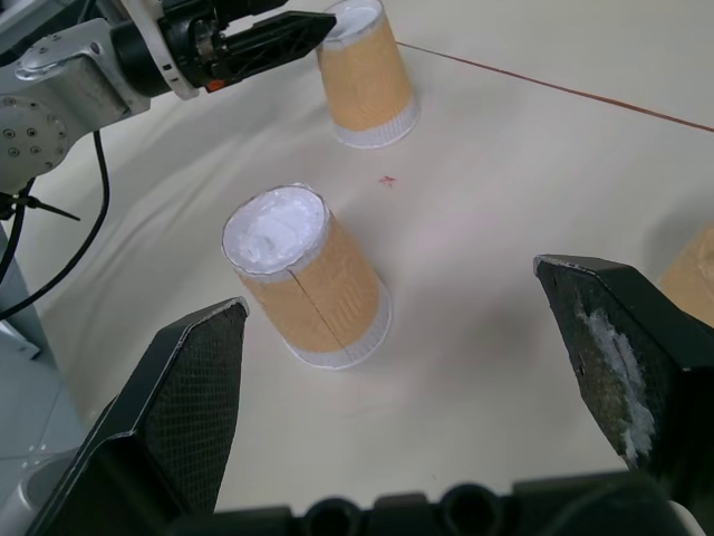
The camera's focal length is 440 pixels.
- Checking: how far is the point at (124, 102) from my camera right now?
- 29.6 centimeters
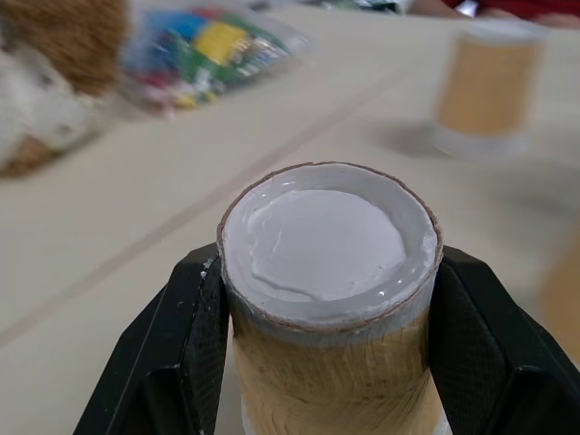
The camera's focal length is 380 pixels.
- Checking: how far is the point at (561, 358) from my camera right now?
- 6.0 centimeters
